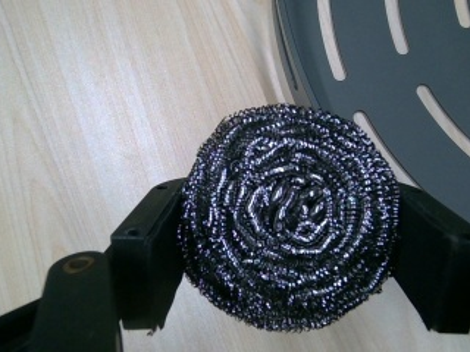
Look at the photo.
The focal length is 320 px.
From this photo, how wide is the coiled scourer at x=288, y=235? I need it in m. 0.056 m
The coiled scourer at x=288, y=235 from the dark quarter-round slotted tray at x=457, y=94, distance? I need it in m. 0.168 m
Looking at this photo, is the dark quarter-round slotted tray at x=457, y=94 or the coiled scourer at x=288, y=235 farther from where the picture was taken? the dark quarter-round slotted tray
